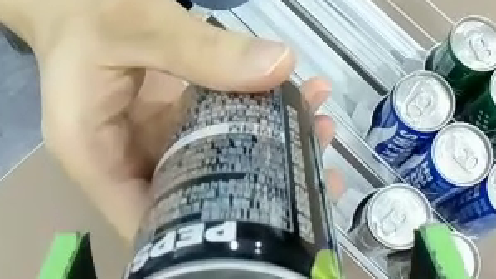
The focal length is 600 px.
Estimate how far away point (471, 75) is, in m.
0.48
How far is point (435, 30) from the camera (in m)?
0.64
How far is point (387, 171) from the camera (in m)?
0.56
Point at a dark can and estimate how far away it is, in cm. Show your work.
Position in the image: (463, 58)
Edges: (448, 35), (490, 71)
Span in pixels = sqrt((490 - 448)^2 + (71 - 35)^2) = 55 px
Physical span ≈ 4.7 cm
Distance = focal length * physical span / span in pixels = 600 * 4.7 / 55 = 51.3 cm
